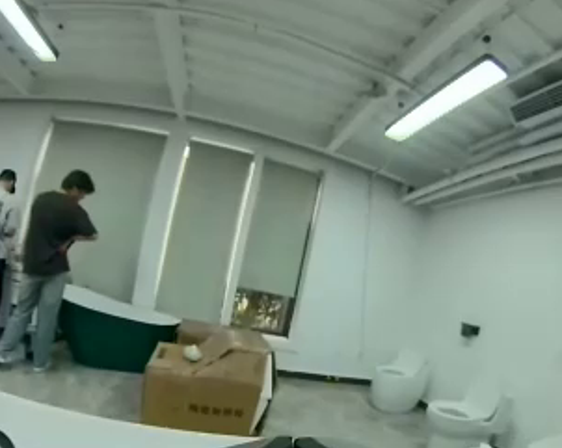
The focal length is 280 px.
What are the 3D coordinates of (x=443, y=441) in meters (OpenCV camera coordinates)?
(1.168, 1.447, 1.394)

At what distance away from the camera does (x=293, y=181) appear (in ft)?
10.846

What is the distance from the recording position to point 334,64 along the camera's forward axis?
2.139 meters

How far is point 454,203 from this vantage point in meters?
3.045

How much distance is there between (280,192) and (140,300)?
74.93 inches

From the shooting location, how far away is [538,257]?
6.110 feet

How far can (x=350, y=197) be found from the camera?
10.916 ft

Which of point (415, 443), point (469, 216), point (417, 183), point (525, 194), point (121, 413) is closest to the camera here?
point (121, 413)

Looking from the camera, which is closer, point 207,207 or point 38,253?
point 38,253

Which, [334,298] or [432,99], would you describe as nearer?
[432,99]

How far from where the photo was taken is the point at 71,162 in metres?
2.838

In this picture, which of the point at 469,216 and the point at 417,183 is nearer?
the point at 469,216

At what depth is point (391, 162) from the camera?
3.168m

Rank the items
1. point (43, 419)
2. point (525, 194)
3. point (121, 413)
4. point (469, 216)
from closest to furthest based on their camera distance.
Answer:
1. point (43, 419)
2. point (121, 413)
3. point (525, 194)
4. point (469, 216)

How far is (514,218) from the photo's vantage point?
2.224 meters

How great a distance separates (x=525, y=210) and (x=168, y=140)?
359.4 centimetres

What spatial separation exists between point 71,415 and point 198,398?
3.000 ft

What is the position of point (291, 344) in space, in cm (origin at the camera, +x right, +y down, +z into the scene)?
(11.4, 132.5, 289.3)

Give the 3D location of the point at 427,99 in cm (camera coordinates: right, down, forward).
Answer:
(97.2, -89.3, 182.1)

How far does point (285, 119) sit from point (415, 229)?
2026 millimetres

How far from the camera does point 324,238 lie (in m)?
3.181

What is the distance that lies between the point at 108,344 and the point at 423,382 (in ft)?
9.721

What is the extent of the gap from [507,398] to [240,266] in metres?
2.722
